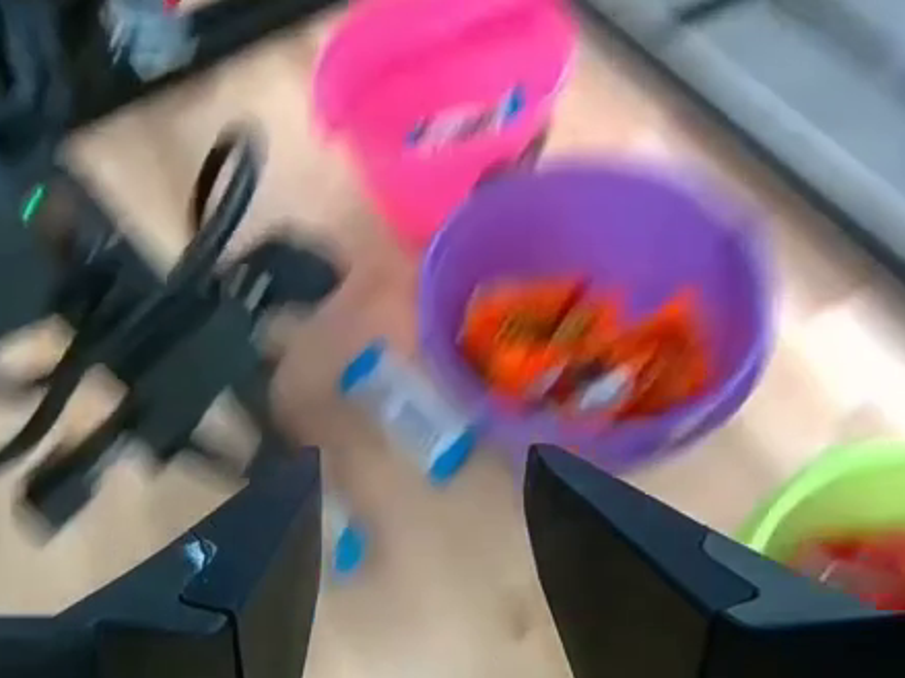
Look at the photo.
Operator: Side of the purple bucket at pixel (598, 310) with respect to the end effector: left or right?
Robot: right
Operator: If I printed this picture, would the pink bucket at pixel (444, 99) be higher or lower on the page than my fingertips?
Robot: higher
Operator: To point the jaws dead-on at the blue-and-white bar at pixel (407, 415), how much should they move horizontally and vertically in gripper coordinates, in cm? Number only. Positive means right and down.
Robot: [0.6, 10.7]
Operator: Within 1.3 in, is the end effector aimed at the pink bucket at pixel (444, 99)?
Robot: no
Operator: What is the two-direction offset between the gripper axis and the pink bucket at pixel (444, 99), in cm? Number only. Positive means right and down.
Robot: [3.5, -6.7]
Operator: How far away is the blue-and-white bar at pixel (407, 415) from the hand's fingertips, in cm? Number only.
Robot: 28.3
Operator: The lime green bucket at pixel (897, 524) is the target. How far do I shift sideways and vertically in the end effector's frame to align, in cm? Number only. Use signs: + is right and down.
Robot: [19.5, 9.4]
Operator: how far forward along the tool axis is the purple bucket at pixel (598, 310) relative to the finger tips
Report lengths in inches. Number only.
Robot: 10.3
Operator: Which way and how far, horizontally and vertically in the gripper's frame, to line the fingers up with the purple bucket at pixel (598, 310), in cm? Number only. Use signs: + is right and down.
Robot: [11.1, 4.4]
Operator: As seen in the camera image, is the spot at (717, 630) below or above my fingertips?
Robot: below
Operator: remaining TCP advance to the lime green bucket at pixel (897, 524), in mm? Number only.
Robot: 129
